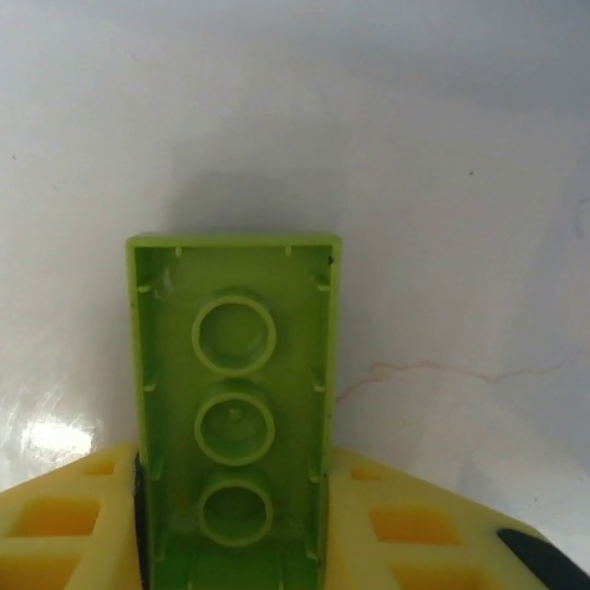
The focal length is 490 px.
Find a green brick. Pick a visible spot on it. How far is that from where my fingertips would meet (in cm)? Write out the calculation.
Where the fingertips would meet: at (233, 473), depth ~ 9.4 cm
Green brick: at (235, 310), depth ~ 8.1 cm
Ahead = object depth - fingertip depth = 8.1 - 9.4 = -1.3 cm
Right of the fingertips ~ 0.0 cm
Down from the fingertips ~ -3.2 cm
Total distance = sqrt(ahead**2 + right**2 + down**2) = sqrt((-1.3)**2 + 0.0**2 + (-3.2)**2) = 3.5 cm
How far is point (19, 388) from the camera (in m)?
0.10
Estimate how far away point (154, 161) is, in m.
0.08
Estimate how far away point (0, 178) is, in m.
0.09
